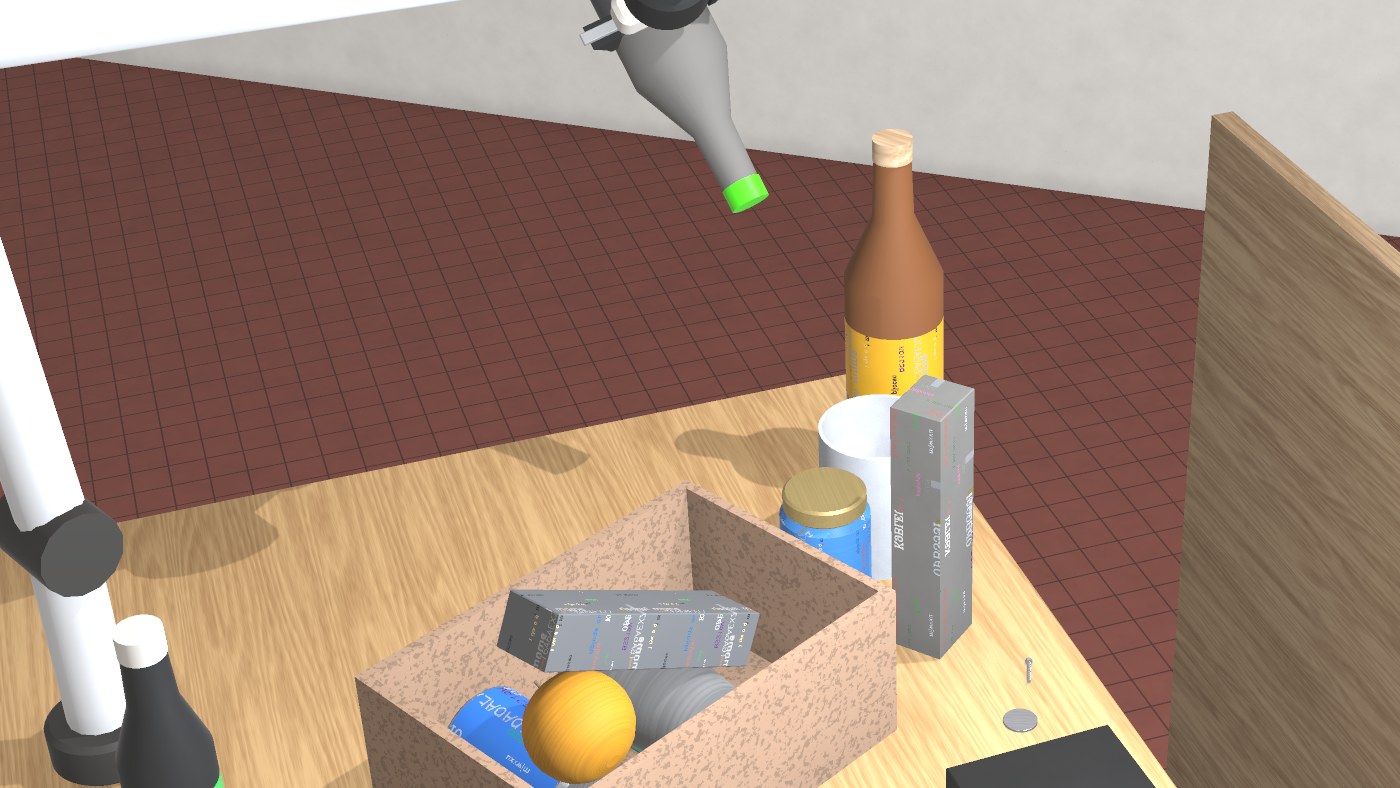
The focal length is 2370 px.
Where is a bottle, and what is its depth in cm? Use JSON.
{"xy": [892, 284], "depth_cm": 177.1}
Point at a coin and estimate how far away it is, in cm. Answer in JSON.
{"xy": [1020, 720], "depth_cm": 163.8}
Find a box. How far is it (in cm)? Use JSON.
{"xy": [626, 629], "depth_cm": 149.2}
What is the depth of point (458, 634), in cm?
157.3
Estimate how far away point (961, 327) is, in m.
3.598
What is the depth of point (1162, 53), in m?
3.760
